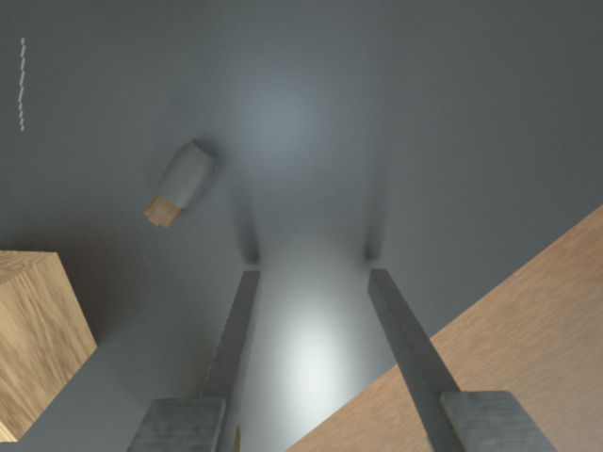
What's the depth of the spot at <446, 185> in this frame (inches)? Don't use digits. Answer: Five inches
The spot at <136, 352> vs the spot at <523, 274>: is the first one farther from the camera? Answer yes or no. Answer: No
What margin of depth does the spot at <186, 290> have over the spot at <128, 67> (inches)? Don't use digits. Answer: Two inches
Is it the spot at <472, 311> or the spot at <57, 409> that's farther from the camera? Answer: The spot at <472, 311>
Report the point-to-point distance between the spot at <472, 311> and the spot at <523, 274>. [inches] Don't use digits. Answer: Eleven inches
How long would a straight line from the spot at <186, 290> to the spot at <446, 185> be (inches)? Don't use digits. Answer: Six inches
